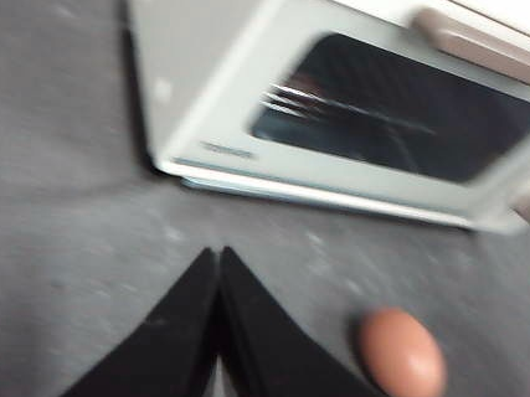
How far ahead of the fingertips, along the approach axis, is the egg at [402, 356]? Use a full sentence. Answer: The approach depth from the fingertips to the egg at [402, 356] is about 17.0 cm.
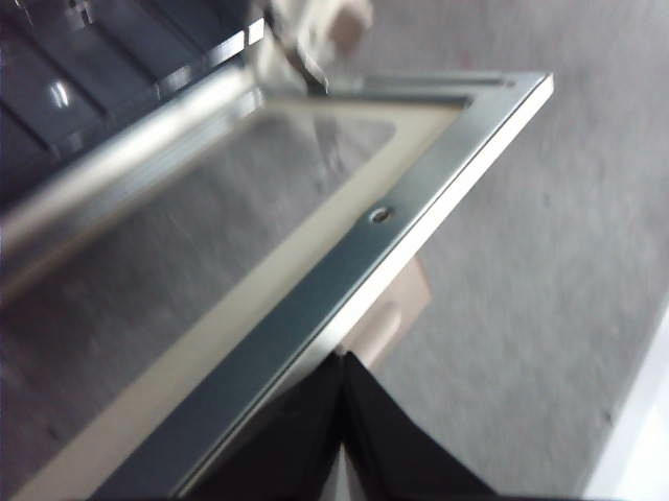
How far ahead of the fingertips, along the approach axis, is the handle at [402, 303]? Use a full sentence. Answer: The approach depth from the fingertips to the handle at [402, 303] is about 4.6 cm.
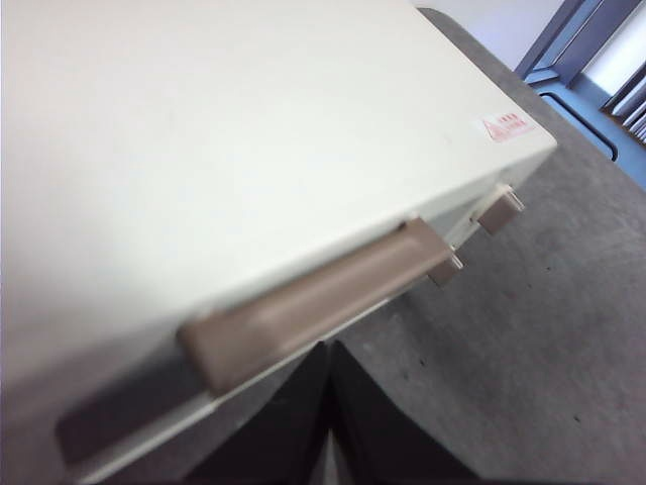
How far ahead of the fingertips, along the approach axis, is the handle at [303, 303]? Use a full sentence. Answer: The approach depth from the fingertips to the handle at [303, 303] is about 5.4 cm.
